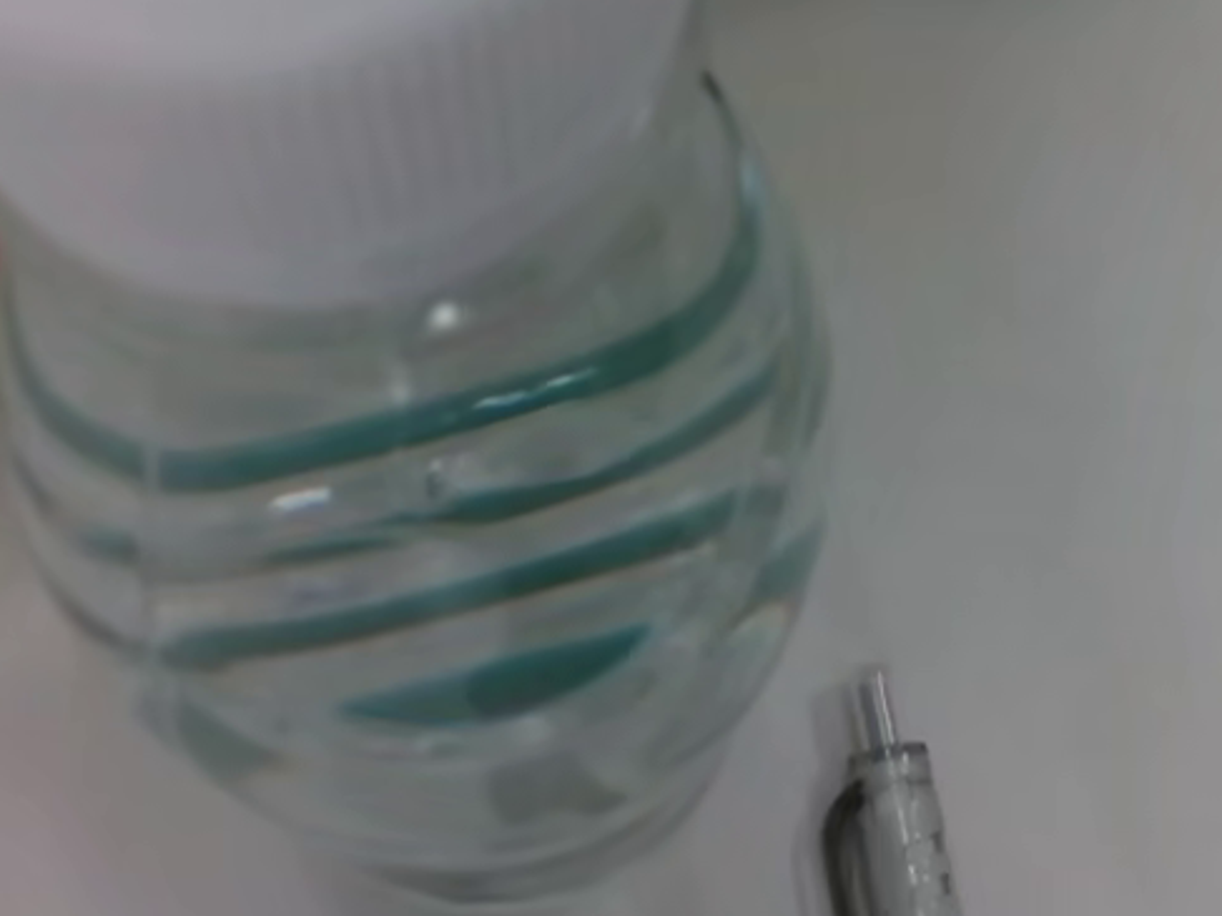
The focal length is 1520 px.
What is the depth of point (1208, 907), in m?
0.204
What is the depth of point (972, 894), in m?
0.205
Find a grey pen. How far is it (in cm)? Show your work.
Position in the image: (889, 877)
Opposite edges: (824, 829), (940, 807)
Size in pixels = sqrt((940 - 824)**2 + (829 - 807)**2) = 118 px
True size ~ 1.6 cm
Depth = focal length * true size / size in pixels = 1520 * 1.6 / 118 = 20.6 cm
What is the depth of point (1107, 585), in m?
0.221
